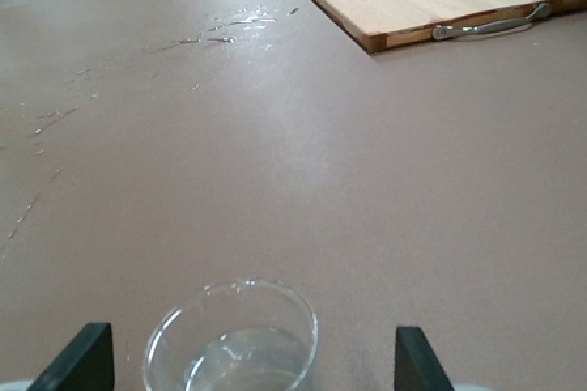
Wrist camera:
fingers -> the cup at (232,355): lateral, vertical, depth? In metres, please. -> From the current fingertip position, the cup at (232,355) is reached by moving 0.012 metres left, 0.023 metres down and 0.033 metres forward.
